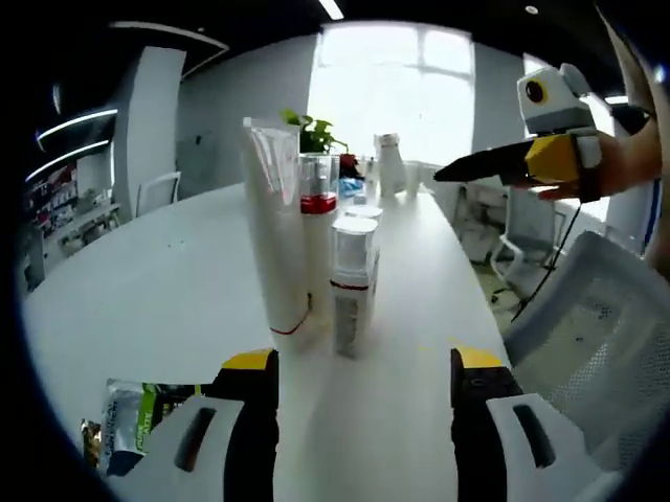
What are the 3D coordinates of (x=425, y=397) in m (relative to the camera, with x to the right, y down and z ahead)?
(0.056, 0.116, 0.150)

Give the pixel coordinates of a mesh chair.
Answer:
[586,335]

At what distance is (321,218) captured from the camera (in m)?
0.171

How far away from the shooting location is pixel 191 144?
212.5 centimetres

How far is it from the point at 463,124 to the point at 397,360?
2380mm

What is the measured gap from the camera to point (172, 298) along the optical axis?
0.727 feet

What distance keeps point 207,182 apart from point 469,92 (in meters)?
3.319

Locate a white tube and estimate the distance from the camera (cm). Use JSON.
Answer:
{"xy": [274, 241], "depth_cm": 13.1}

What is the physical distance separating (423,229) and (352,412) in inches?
18.62

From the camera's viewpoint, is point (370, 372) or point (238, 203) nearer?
point (370, 372)

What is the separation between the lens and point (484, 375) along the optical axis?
2.79 inches

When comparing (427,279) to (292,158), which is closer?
(292,158)

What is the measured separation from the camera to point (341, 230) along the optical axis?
137mm

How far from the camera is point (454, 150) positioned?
6.289 feet

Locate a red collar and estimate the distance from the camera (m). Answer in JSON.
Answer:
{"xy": [317, 209], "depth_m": 0.168}

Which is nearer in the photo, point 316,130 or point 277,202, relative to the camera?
point 277,202

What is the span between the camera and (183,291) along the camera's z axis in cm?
24.0

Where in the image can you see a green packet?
[126,429]

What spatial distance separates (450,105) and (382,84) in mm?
725

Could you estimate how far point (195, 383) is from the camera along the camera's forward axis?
13.0cm

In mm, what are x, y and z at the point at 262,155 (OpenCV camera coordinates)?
(-53, -56, 105)
